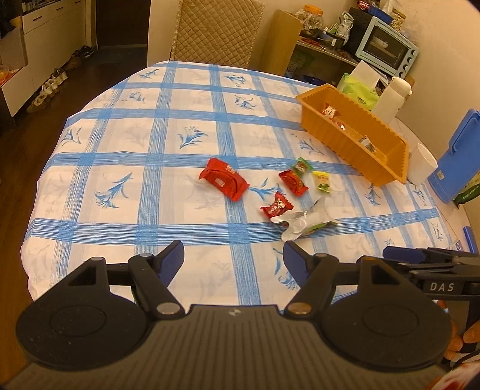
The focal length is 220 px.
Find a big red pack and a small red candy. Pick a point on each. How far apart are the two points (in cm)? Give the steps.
Big red pack: pixel (223, 179), depth ≈ 29.7 cm
Small red candy: pixel (277, 208), depth ≈ 28.9 cm
Gap across the image ≈ 7.9 cm
Depth gap = 29.7 − 28.9 = 0.8 cm
Total distance = √(gap across the image² + depth gap²) = √(7.9² + 0.8²) = 7.9 cm
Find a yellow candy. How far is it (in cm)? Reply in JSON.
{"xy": [322, 181], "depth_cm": 34.9}
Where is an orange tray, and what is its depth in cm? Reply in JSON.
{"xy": [387, 168], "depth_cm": 33.5}
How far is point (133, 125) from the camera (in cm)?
35.2
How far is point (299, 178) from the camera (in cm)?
35.3
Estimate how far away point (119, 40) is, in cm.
220.6
